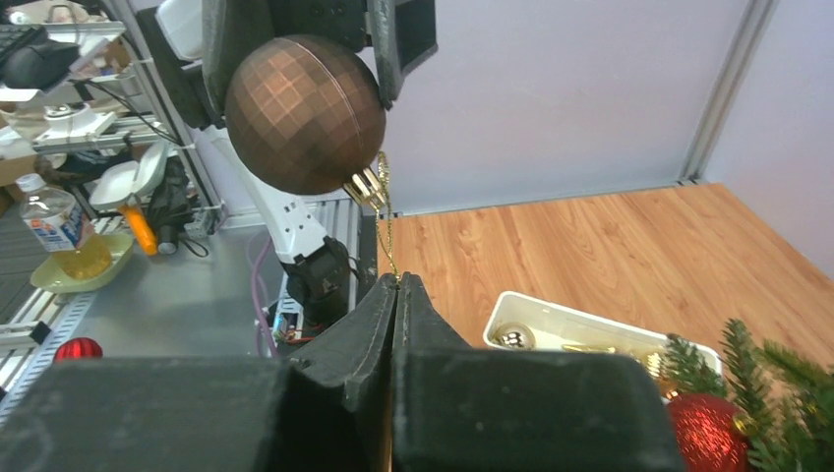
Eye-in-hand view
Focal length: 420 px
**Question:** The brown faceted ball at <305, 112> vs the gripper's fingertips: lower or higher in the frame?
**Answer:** higher

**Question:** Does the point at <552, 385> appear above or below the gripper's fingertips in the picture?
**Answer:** below

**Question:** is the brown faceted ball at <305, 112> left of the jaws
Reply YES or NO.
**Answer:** YES

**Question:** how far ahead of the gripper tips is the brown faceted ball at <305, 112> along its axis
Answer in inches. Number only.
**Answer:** 0.5

